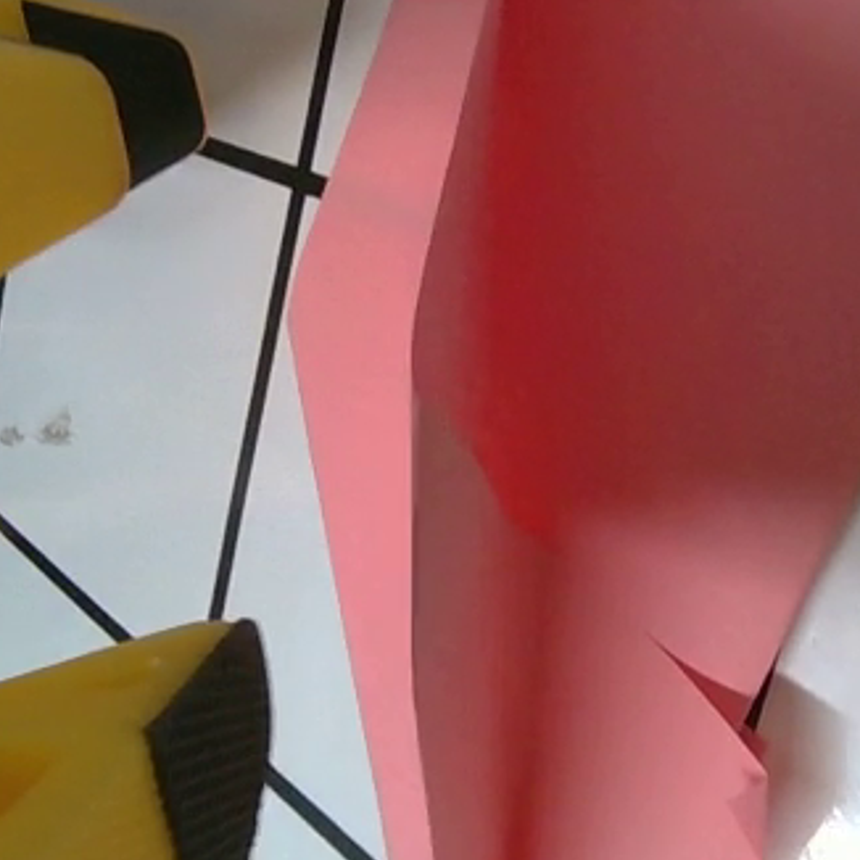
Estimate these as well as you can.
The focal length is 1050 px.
### How far is the paper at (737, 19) laterally from where the fingertips are?
a) 2 cm right
b) 2 cm left
a) 2 cm right

### The paper: how far above or below the gripper axis, as the wrist camera sees it?
a) 5 cm up
b) 5 cm down
a) 5 cm up

### If we only count the gripper's forward direction, how far is the paper from the fingertips?
a) 11 cm
b) 6 cm
b) 6 cm

